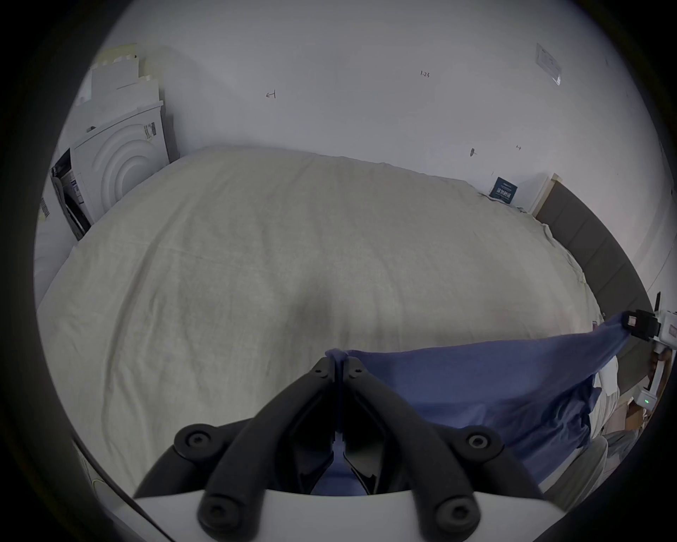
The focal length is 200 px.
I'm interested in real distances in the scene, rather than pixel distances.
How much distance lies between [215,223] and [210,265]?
0.392ft

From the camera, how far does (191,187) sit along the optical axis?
0.448 metres

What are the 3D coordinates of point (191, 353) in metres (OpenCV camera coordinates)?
(-0.187, 0.104, 0.196)

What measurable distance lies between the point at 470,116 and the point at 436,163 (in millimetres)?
303

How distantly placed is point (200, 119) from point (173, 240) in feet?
2.961

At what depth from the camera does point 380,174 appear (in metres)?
0.651

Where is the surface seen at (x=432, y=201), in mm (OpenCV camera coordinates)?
(298, -224, 567)

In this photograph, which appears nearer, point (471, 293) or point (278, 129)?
point (471, 293)

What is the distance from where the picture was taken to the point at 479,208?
2.048 feet

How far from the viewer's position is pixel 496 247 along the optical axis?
0.453 m

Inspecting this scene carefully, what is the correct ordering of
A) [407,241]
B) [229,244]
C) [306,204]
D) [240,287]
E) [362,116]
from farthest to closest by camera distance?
[362,116] > [306,204] > [407,241] > [229,244] > [240,287]

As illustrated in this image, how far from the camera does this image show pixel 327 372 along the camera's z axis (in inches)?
3.49

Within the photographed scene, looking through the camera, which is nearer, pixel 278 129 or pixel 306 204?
pixel 306 204

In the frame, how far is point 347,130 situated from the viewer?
745 mm

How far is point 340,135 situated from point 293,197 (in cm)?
55.0

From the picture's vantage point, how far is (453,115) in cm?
61.3

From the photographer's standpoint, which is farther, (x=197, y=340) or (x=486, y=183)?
(x=486, y=183)

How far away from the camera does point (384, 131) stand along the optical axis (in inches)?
28.84

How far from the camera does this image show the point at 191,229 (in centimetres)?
33.3

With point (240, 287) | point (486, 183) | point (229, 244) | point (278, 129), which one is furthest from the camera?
point (486, 183)

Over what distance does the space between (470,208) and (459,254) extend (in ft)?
1.121

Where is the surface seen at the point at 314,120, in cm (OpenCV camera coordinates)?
(-10.8, -66.9, 71.9)

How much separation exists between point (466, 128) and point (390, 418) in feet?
3.565
